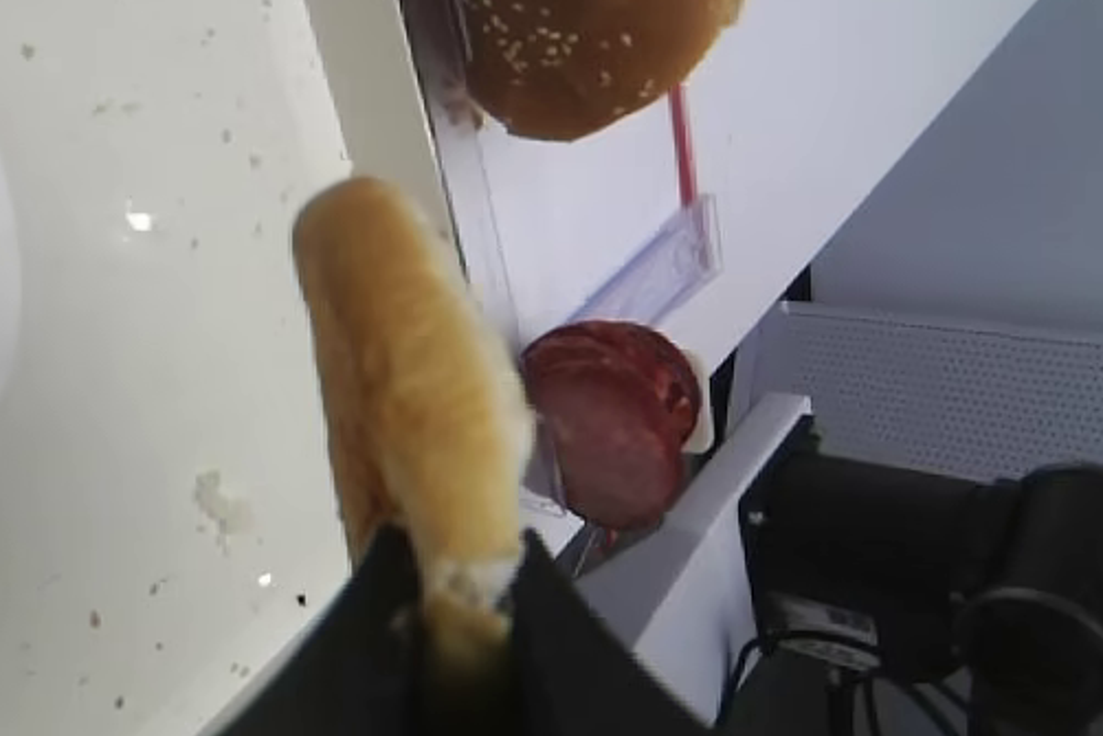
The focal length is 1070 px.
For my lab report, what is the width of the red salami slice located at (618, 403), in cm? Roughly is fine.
About 5 cm.
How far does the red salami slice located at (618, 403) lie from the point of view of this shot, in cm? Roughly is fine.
About 32 cm.
